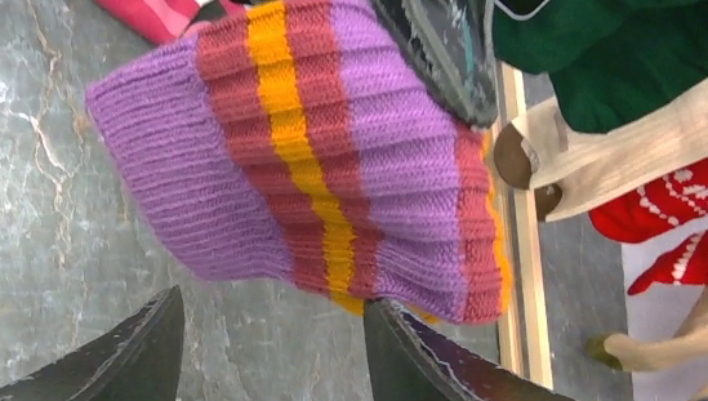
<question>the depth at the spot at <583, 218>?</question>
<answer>about 61.8 centimetres</answer>
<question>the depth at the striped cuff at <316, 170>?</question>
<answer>about 13.3 centimetres</answer>
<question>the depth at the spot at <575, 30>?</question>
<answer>about 33.1 centimetres</answer>
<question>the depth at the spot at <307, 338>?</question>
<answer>about 38.4 centimetres</answer>
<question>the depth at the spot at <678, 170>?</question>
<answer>about 46.8 centimetres</answer>
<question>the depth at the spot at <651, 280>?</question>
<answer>about 48.2 centimetres</answer>
